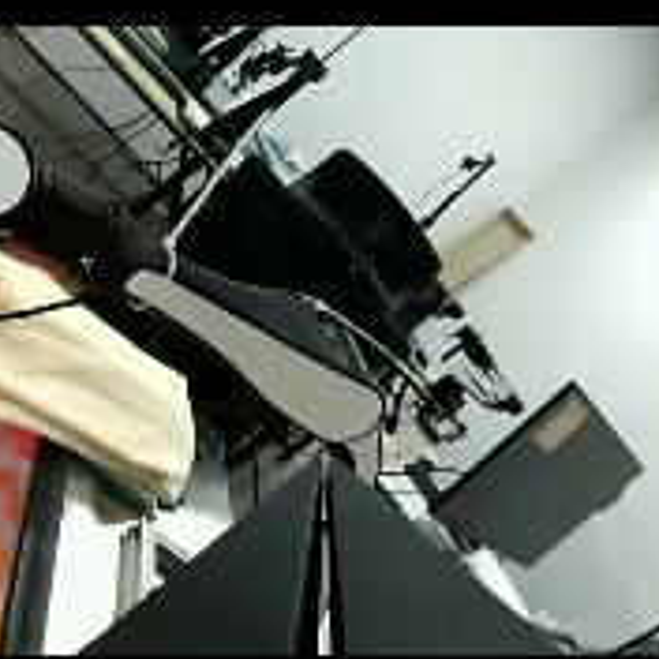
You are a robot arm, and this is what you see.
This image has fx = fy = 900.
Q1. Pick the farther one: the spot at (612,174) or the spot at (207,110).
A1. The spot at (612,174)

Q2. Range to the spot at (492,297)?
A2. Approximately 14.5 ft

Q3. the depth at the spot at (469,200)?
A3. Approximately 15.1 ft

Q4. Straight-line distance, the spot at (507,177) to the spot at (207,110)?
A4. Approximately 7.1 ft

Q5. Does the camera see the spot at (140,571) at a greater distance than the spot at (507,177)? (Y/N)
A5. N

